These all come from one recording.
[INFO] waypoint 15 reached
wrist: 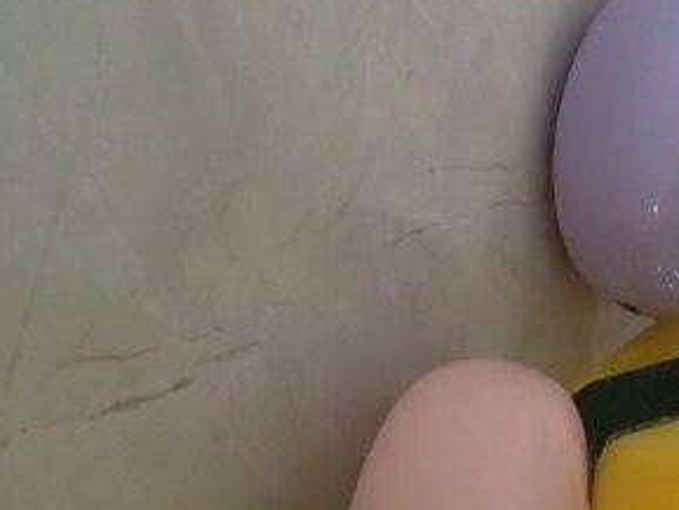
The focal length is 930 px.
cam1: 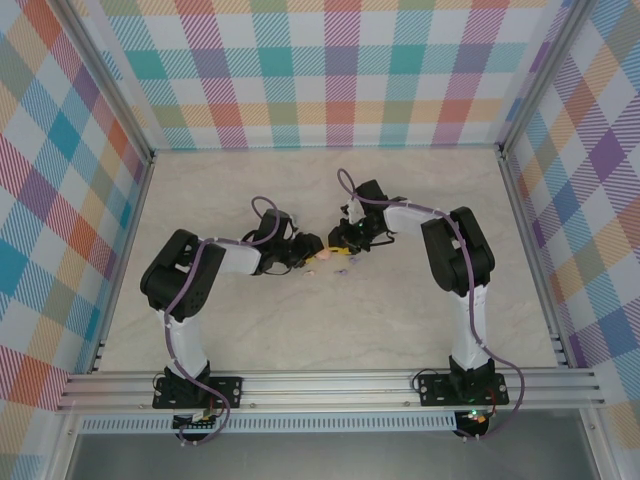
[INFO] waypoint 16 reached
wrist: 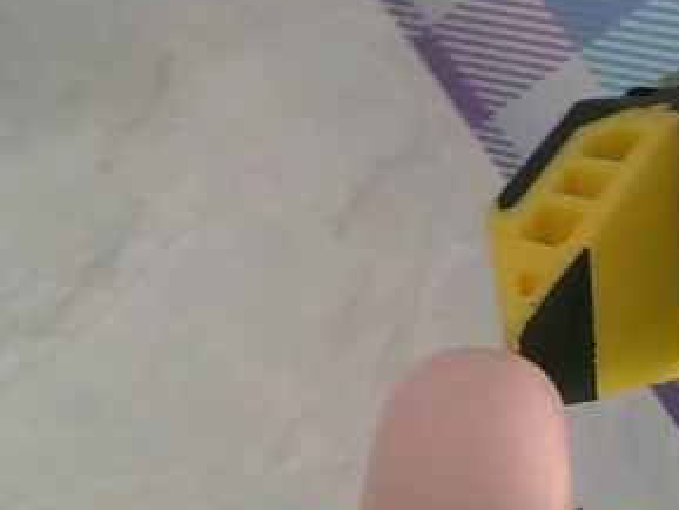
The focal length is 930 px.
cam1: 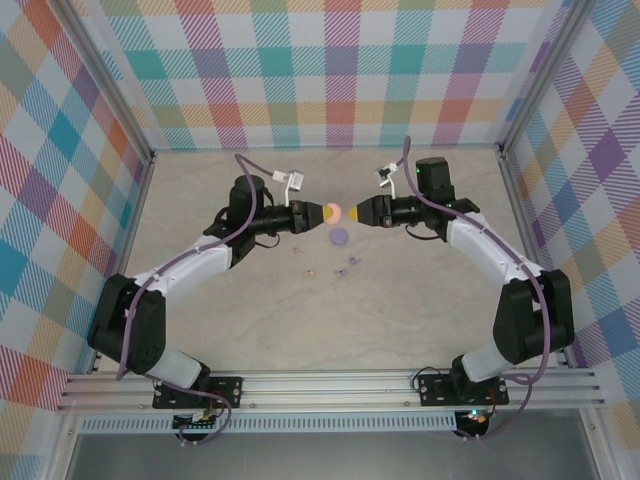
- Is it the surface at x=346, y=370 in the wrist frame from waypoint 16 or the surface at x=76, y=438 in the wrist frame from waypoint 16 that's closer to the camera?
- The nearer one is the surface at x=76, y=438 in the wrist frame from waypoint 16.
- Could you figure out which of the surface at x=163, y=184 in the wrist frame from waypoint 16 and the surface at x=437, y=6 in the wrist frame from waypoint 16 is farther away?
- The surface at x=437, y=6 in the wrist frame from waypoint 16, by depth.
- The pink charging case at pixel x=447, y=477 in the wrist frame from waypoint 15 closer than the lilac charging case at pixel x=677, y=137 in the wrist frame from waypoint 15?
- yes
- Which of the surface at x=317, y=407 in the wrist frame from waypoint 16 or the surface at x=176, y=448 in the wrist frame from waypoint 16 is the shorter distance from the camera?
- The surface at x=176, y=448 in the wrist frame from waypoint 16 is closer to the camera.
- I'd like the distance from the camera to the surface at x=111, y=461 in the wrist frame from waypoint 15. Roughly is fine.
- Roughly 8 centimetres.
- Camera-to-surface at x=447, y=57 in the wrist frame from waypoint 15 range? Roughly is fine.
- About 10 centimetres.
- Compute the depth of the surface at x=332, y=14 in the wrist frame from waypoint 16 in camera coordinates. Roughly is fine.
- Maybe 61 centimetres.
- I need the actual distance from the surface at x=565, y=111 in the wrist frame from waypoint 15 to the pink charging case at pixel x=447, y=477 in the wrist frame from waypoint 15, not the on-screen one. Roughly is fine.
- The distance is about 5 centimetres.
